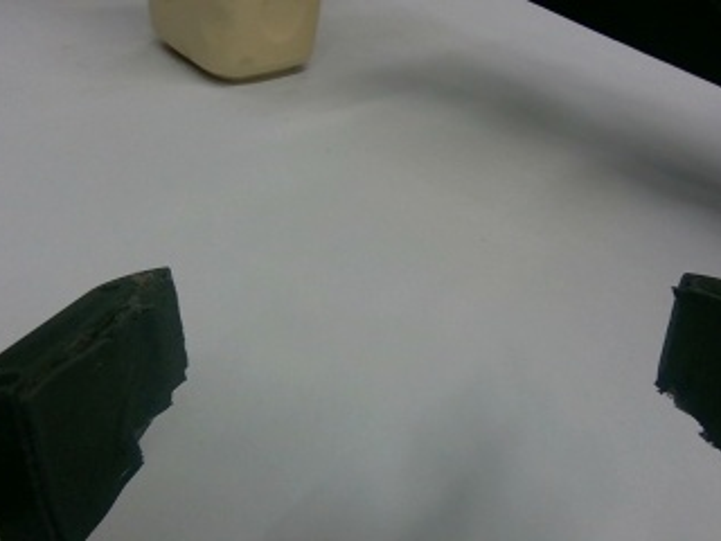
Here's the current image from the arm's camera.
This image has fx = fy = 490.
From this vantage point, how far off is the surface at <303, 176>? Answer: 23.7 cm.
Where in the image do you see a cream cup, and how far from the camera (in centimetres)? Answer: <233, 34>, 26.5 cm
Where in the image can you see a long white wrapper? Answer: No long white wrapper in view.
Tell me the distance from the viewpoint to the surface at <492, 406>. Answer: 16.6 cm.
